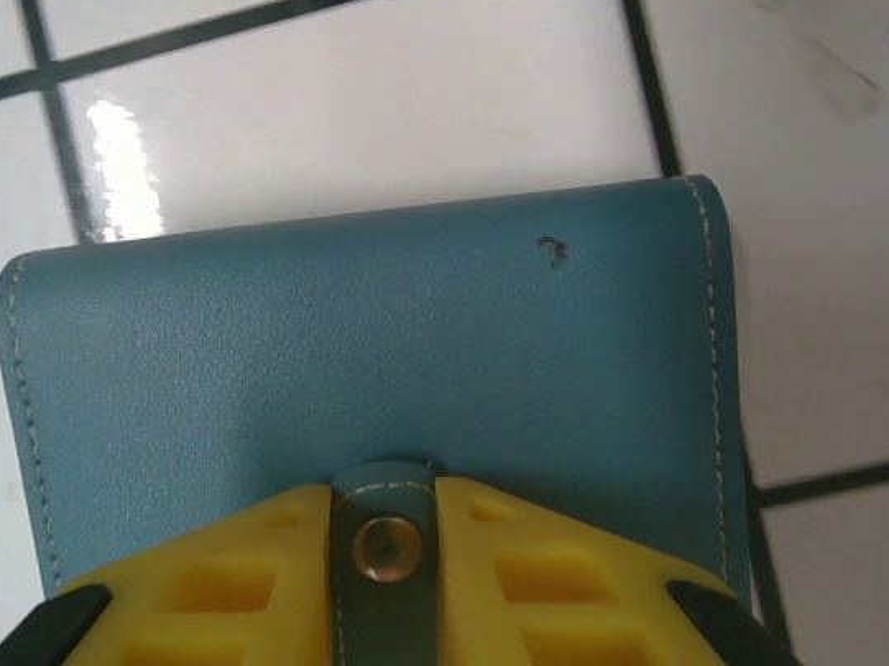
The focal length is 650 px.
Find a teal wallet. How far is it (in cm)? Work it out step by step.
Position in the image: (531, 344)
Edge pixels: (14, 427), (736, 386)
Size in the image = √((736 − 14)² + (427 − 386)²) = 723 px
Physical size ≈ 10.3 cm
Depth = focal length × physical size / size in the image = 650 × 10.3 / 723 = 9.3 cm
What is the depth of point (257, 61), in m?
0.111
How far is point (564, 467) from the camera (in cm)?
9.1
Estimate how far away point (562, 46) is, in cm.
10.8
